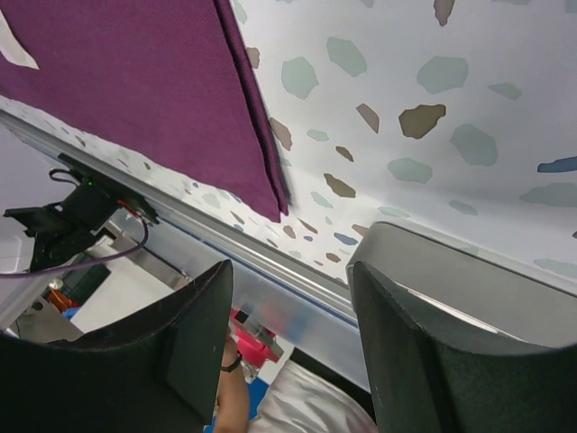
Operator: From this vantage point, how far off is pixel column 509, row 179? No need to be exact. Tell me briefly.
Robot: About 121 mm.
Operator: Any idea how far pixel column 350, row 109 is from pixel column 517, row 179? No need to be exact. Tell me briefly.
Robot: Around 64 mm, point to point.
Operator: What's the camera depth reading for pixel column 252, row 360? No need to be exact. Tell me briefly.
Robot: Estimated at 1124 mm.
